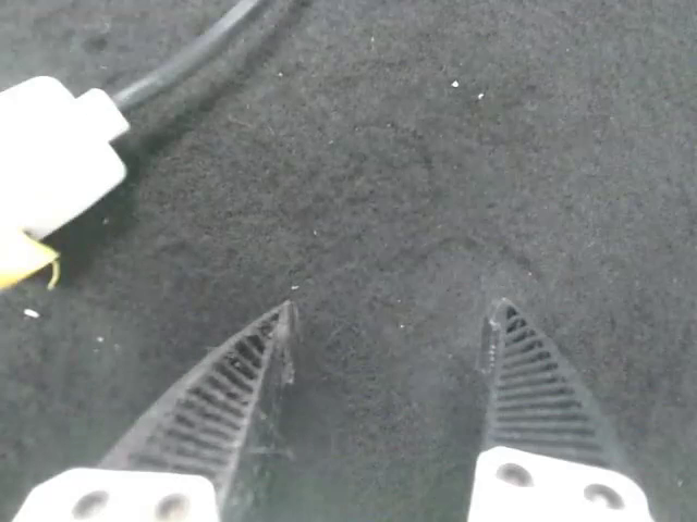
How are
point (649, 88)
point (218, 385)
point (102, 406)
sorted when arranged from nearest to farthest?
point (218, 385)
point (102, 406)
point (649, 88)

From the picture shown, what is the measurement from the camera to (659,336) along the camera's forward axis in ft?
0.489

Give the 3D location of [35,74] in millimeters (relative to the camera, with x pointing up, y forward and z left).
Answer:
(51, 141, 87)

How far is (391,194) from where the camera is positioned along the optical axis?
0.482 feet

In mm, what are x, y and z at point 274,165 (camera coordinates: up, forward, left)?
(26, 145, 20)

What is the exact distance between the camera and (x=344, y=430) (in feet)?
0.454

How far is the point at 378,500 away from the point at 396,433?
0.73 inches

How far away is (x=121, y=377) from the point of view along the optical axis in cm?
13.4

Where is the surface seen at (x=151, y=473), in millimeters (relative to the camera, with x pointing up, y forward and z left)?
(-34, 78, 30)

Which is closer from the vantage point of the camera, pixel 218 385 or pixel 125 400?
pixel 218 385

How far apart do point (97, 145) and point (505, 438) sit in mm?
113

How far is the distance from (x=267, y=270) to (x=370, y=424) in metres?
0.052

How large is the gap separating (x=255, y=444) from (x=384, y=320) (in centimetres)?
5.9

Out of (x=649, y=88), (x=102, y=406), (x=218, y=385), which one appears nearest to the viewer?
(x=218, y=385)

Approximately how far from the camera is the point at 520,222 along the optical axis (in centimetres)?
15.0

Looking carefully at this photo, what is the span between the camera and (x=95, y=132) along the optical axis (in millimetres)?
123

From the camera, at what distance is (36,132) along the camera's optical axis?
11.6cm

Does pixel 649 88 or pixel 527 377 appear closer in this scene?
pixel 527 377

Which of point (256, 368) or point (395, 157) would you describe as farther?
point (395, 157)

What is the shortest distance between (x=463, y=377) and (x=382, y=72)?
3.71 inches

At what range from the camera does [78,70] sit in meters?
0.142

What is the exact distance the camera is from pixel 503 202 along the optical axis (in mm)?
150
